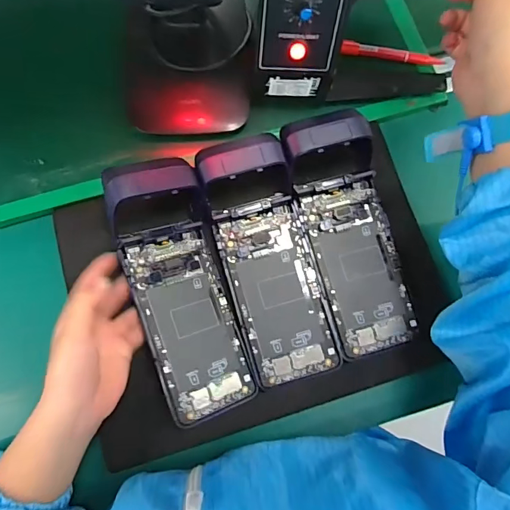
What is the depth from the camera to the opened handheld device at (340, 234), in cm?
39.1
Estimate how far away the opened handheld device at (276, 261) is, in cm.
37.8
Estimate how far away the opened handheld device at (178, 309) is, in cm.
36.8
